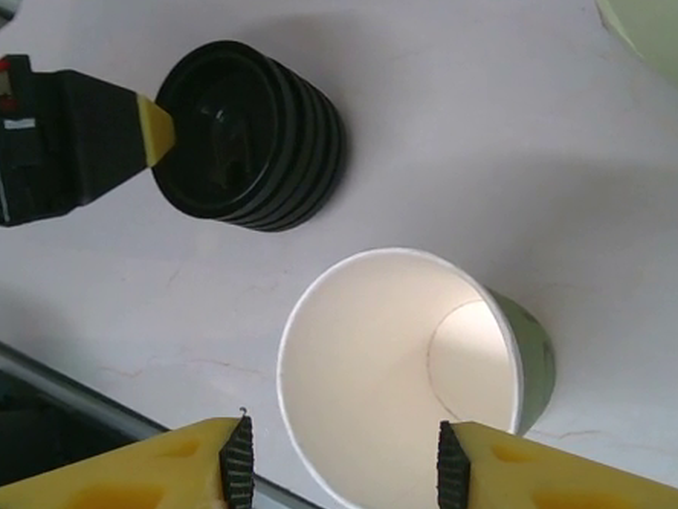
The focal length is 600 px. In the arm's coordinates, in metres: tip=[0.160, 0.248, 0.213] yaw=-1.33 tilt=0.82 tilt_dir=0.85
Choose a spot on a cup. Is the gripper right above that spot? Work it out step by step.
Cup: at (402, 385)
Going straight down, the gripper lands at: (519, 398)
Offset right in the image ≈ -0.075 m
Offset up in the image ≈ -0.004 m
Image right, in the arm's axes = (cos(yaw), sin(yaw)) = (cos(-1.33), sin(-1.33)) = (0.238, -0.971)
Image up, in the arm's axes = (-sin(yaw), cos(yaw)) = (0.971, 0.238)
Move = offset right * image right + offset up * image up = -0.075 * (0.238, -0.971) + (-0.004) * (0.971, 0.238) = (-0.022, 0.072) m
Target = tip + move = (0.160, 0.248) + (-0.022, 0.072) = (0.138, 0.320) m
Length of the move = sqrt((-0.022)^2 + 0.072^2) = 0.075 m
Lined up (within 0.02 m)? 0.075 >= 0.02, so no
